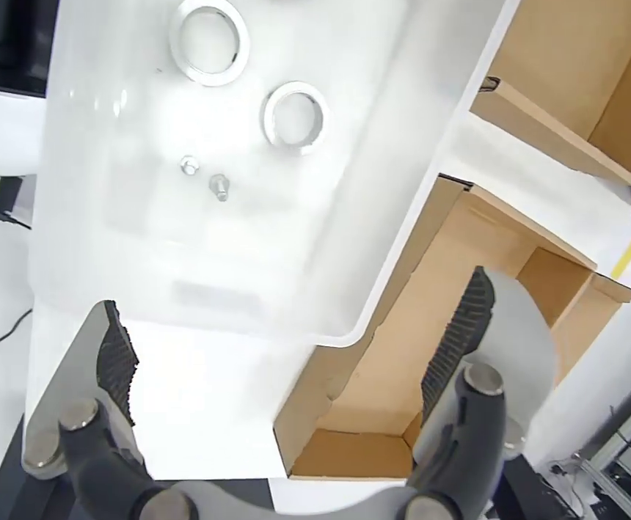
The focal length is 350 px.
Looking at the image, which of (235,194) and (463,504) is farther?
(235,194)

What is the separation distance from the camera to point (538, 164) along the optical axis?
36.3 cm

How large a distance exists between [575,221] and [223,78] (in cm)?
41.7

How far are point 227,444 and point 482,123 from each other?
41.8cm

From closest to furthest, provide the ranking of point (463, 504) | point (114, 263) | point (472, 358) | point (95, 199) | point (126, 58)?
point (463, 504), point (472, 358), point (126, 58), point (95, 199), point (114, 263)

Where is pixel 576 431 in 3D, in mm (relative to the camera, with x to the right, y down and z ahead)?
(1829, 1205, 2388)

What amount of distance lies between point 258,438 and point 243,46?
0.38m

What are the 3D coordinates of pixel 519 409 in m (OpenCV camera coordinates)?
(0.048, 0.035, 0.081)

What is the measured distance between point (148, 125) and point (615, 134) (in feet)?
1.40

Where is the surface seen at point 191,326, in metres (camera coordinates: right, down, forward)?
(-0.074, 0.039, 0.199)

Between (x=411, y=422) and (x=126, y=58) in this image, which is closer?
(x=126, y=58)

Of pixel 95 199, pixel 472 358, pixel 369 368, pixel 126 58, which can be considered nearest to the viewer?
pixel 472 358

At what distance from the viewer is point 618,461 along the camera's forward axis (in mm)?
2400

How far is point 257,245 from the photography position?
29.9 centimetres

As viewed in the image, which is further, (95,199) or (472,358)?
(95,199)

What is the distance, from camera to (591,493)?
253.7cm

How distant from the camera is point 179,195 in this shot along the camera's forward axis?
0.26 metres

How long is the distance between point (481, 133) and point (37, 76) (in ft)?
1.96

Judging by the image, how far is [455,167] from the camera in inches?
13.06

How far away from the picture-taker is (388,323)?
383 mm

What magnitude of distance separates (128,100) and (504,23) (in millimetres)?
226

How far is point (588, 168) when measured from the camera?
0.34 meters

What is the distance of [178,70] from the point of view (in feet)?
0.75
